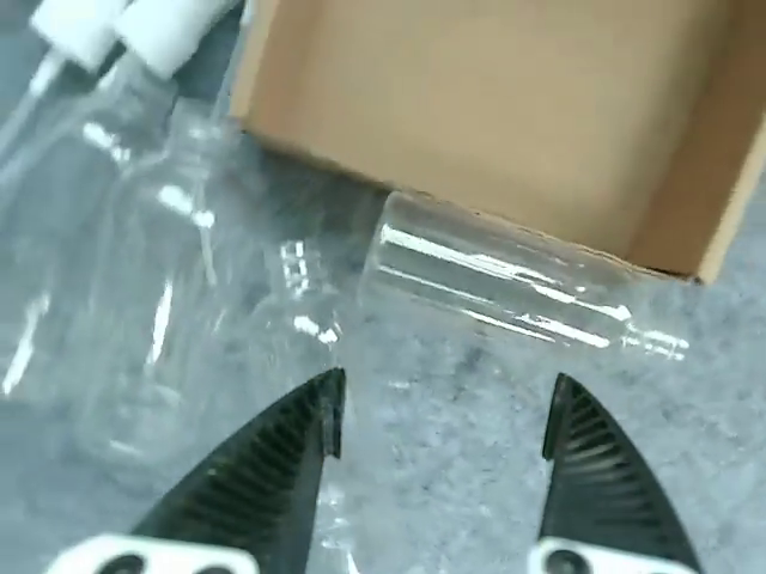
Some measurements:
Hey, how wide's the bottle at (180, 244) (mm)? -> Approximately 53 mm.
